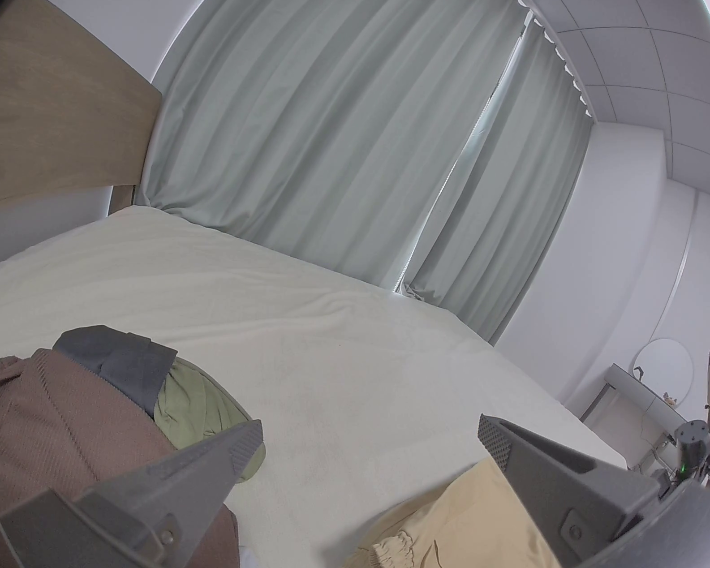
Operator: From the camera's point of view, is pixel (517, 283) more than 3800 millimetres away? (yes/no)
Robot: no
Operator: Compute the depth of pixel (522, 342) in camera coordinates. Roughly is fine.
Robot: about 1751 millimetres
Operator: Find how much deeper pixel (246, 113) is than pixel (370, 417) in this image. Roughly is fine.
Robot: about 477 millimetres
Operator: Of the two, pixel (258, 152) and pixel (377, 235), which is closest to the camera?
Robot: pixel (258, 152)
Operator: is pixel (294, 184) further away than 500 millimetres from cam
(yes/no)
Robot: yes
